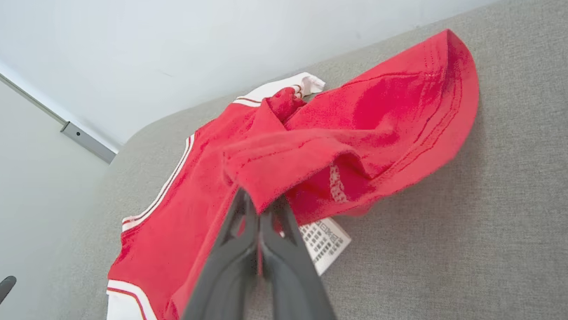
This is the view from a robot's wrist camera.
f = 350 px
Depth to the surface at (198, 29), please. 65.6 centimetres
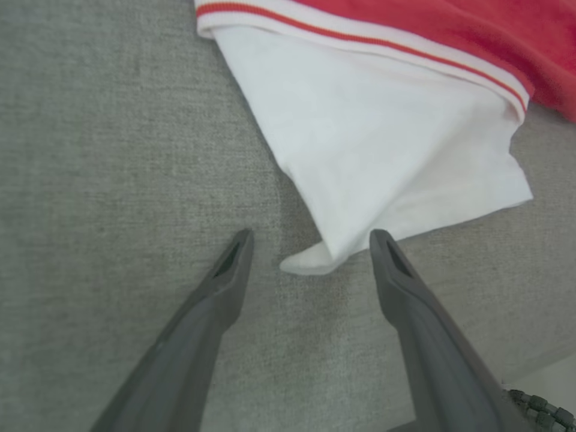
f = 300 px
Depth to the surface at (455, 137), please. 11.4 centimetres
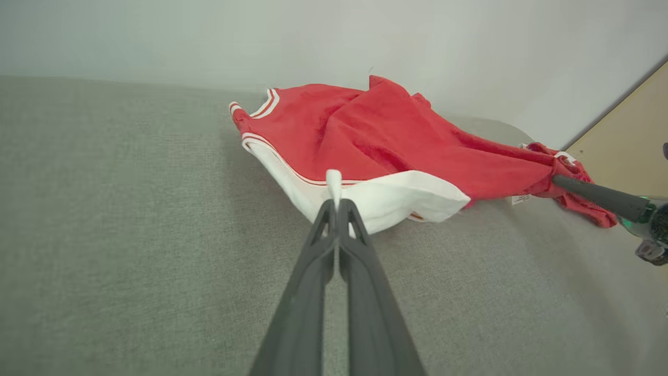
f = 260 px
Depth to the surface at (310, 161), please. 24.6 centimetres
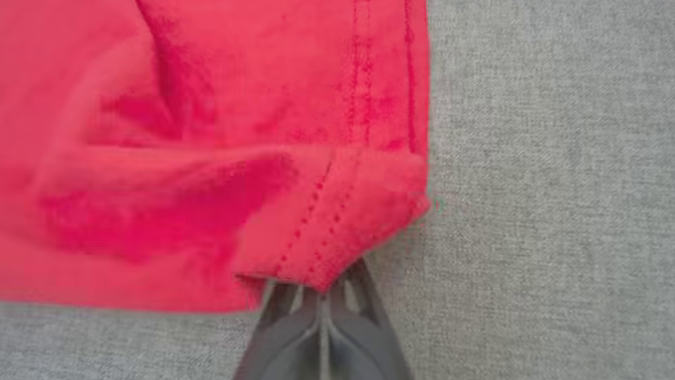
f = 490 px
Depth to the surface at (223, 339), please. 13.3 centimetres
